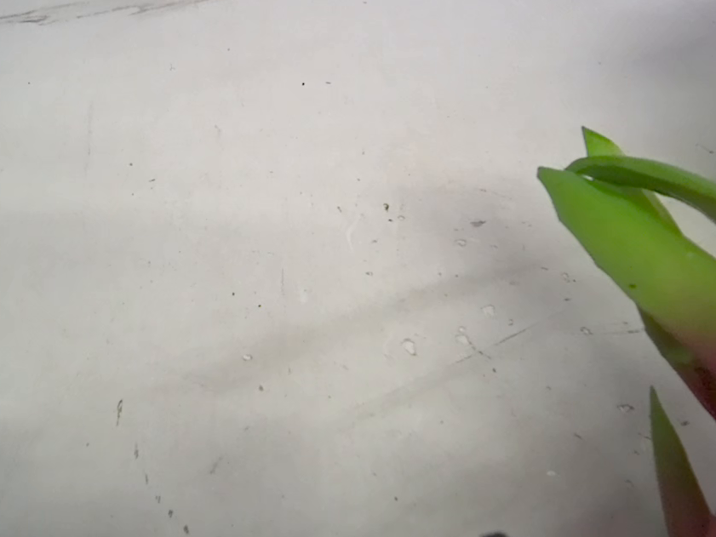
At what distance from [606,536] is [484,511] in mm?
31

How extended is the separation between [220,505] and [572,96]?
0.806 ft

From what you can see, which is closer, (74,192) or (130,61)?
(74,192)

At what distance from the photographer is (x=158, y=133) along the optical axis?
24.6 centimetres

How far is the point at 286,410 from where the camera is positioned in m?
0.177

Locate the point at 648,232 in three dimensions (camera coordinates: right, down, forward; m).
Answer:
(0.064, -0.008, 0.156)

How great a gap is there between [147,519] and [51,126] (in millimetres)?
174

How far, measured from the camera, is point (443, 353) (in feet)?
0.663

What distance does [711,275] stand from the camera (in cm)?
14.8

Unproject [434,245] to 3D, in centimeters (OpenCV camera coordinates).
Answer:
(2.6, -0.8, 23.1)

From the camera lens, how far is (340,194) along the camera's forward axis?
24.1cm

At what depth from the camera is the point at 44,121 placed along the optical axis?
0.783 ft

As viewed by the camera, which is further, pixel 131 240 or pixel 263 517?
pixel 131 240

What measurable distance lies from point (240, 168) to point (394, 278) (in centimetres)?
7.9

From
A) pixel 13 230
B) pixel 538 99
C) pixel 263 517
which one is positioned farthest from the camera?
pixel 538 99

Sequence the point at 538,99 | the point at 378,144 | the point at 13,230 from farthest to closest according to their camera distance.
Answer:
the point at 538,99 > the point at 378,144 > the point at 13,230

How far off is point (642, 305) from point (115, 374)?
0.469ft

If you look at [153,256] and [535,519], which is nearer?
[535,519]

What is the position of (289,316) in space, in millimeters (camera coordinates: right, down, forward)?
(-25, 15, 199)

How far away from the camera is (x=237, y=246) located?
0.701 feet

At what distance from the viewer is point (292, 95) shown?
277mm

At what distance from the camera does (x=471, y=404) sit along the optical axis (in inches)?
7.57

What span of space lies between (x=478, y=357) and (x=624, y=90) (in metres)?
0.178
